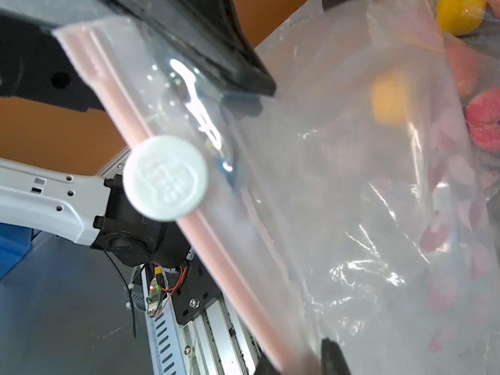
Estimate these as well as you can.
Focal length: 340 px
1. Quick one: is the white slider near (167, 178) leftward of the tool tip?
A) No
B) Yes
B) Yes
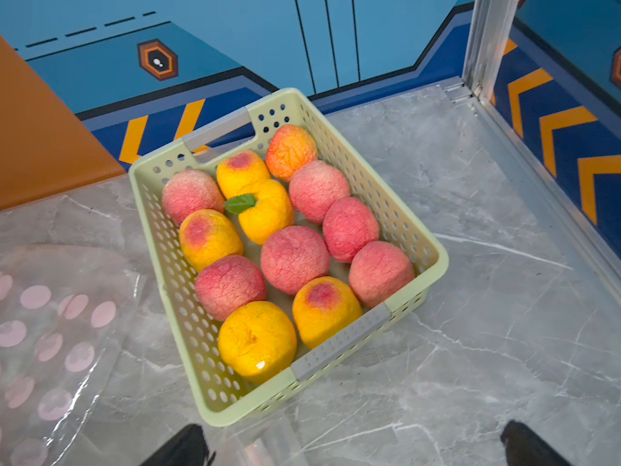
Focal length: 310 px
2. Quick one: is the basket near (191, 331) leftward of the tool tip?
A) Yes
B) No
A) Yes
